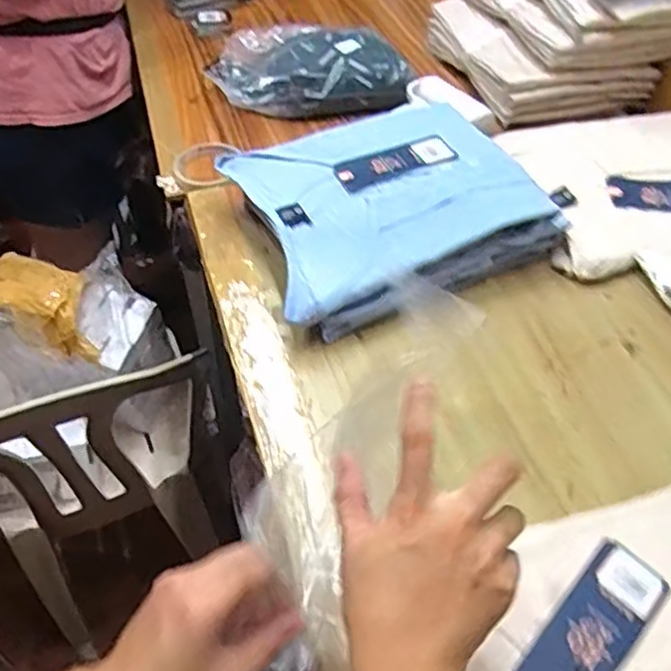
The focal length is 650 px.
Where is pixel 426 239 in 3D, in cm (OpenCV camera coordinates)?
(8.2, -8.7, 58.8)

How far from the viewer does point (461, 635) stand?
289 millimetres

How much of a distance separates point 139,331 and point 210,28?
482mm

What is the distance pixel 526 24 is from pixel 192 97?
1.454ft

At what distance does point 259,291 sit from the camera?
61.9 centimetres

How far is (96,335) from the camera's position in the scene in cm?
92.2

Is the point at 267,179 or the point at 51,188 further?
the point at 51,188

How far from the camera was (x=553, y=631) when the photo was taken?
1.323 feet

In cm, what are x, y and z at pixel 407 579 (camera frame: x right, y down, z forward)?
(3.3, 11.2, 29.8)

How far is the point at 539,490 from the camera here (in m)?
0.494

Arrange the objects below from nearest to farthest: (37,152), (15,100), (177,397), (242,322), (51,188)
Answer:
(242,322) → (15,100) → (177,397) → (37,152) → (51,188)

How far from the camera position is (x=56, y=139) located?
61.23 inches

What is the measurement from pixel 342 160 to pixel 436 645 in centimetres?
47.9

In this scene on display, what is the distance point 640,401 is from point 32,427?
0.592 metres

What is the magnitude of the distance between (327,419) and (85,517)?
558 millimetres

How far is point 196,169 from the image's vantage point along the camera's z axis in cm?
79.1

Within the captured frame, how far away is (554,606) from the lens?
1.355 ft

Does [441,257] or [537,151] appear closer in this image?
[441,257]

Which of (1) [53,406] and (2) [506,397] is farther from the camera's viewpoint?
(1) [53,406]

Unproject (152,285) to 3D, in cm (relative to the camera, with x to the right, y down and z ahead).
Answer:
(-54.6, -15.0, 194.8)

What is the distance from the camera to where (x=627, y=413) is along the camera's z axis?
549mm

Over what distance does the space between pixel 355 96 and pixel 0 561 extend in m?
1.154

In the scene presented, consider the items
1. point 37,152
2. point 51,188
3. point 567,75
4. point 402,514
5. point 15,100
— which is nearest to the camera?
point 402,514
